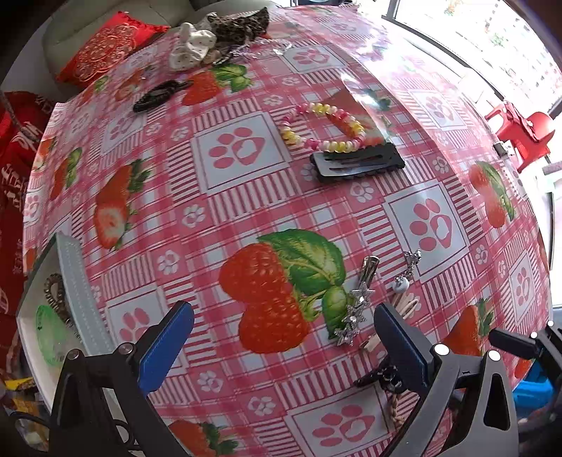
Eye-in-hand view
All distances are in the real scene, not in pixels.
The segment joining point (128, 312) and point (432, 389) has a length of 20.0 cm.
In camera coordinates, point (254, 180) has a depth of 16.2 cm.
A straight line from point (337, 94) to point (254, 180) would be 13.4 cm long.
